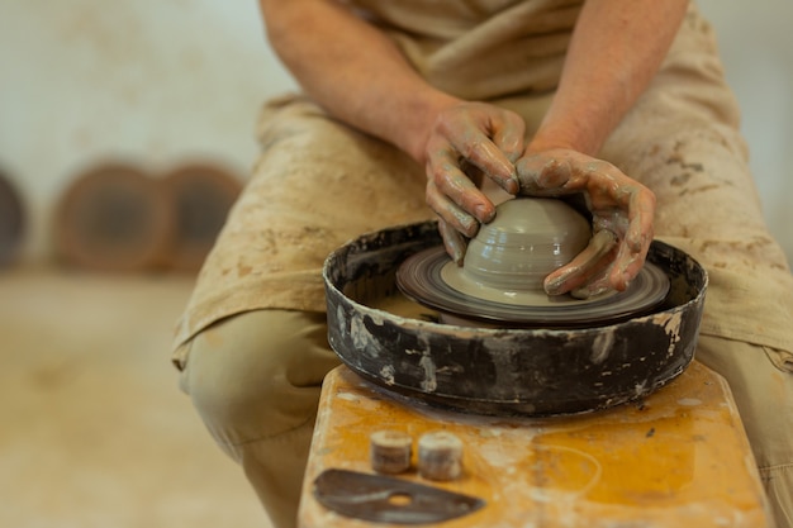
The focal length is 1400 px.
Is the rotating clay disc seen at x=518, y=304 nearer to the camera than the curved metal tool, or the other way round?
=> In the depth comparison of the curved metal tool and the rotating clay disc seen at x=518, y=304, the closer one is the curved metal tool.
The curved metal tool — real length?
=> The longest visible dimension of the curved metal tool is 0.15m.
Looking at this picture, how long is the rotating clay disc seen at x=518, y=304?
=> The object referred to as the rotating clay disc seen at x=518, y=304 is roughly 0.26m long.
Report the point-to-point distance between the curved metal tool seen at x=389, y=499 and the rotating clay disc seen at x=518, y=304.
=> The 3D distance between the curved metal tool seen at x=389, y=499 and the rotating clay disc seen at x=518, y=304 comes to 0.30m.
